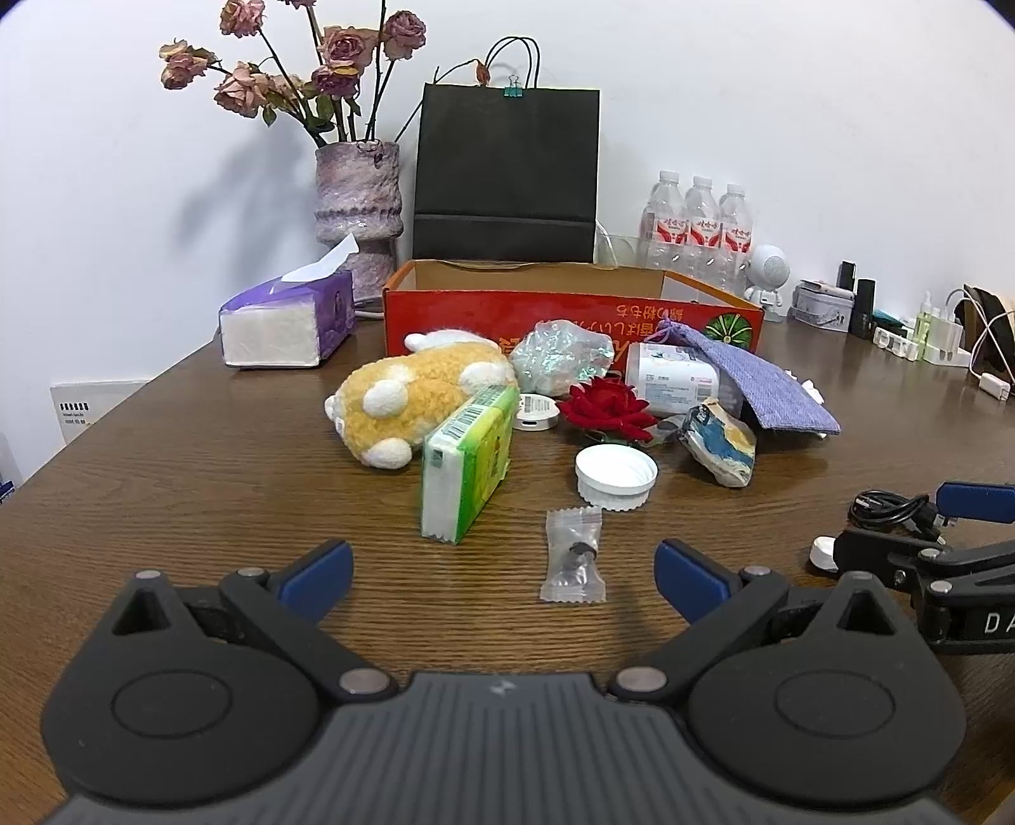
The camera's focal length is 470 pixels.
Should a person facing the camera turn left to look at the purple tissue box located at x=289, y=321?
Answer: no
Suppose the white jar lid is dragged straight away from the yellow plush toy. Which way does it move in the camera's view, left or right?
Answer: right
